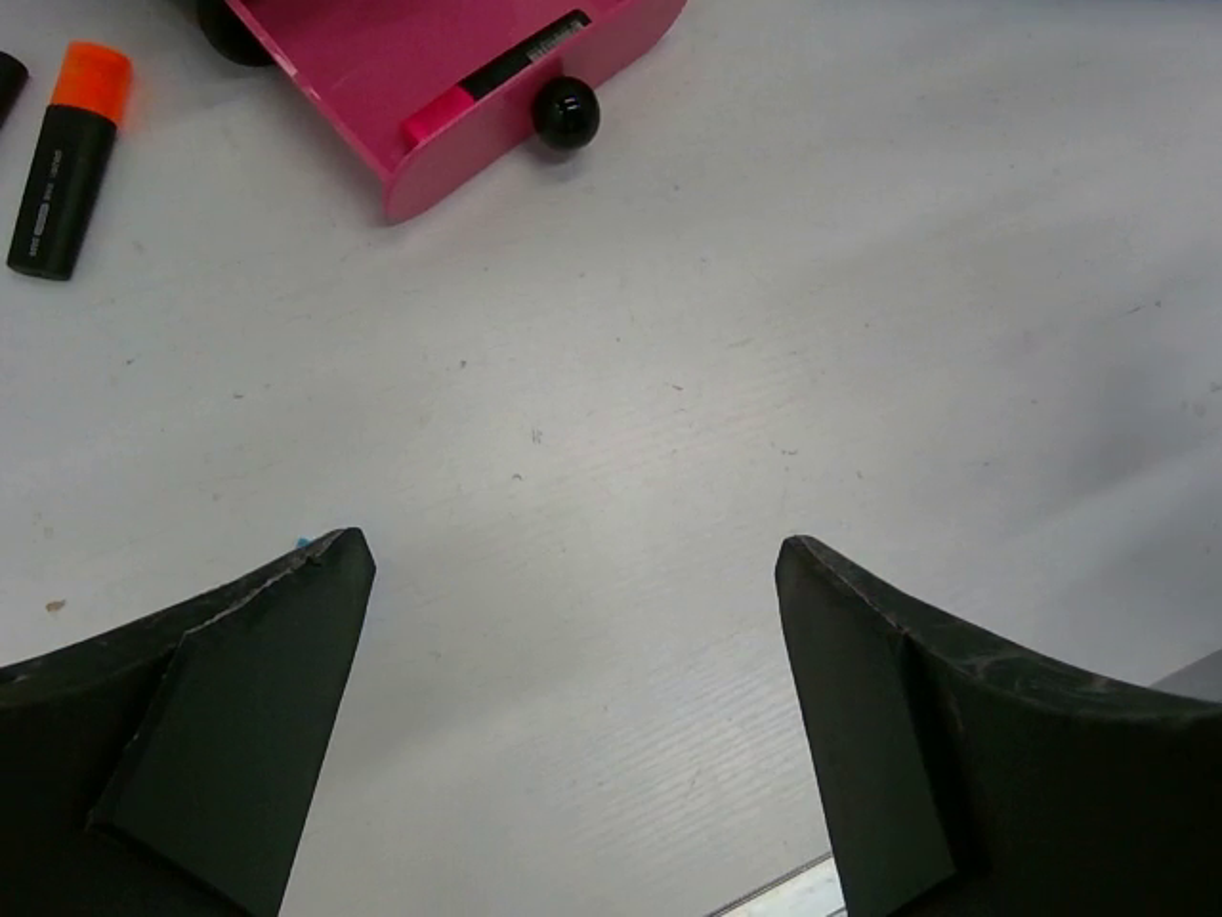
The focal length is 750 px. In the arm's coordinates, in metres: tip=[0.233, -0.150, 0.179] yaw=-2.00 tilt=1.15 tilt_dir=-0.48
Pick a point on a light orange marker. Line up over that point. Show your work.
Light orange marker: pixel (67, 161)
Going straight down, the gripper lands at: (535, 611)
Gap right in the picture: about -0.202 m
Gap up in the picture: about 0.180 m
Picture right, in the arm's axes = (cos(yaw), sin(yaw)) = (cos(-2.00), sin(-2.00)) = (-0.416, -0.909)
Picture up, in the arm's axes = (-sin(yaw), cos(yaw)) = (0.909, -0.416)
Move = gap right * picture right + gap up * picture up = -0.202 * (-0.416, -0.909) + 0.180 * (0.909, -0.416) = (0.248, 0.109) m
New position = tip + move = (0.233, -0.150) + (0.248, 0.109) = (0.481, -0.041) m
Length of the move = sqrt(0.248^2 + 0.109^2) = 0.271 m
Lined up to begin with (within 0.02 m)? 0.271 >= 0.02, so no
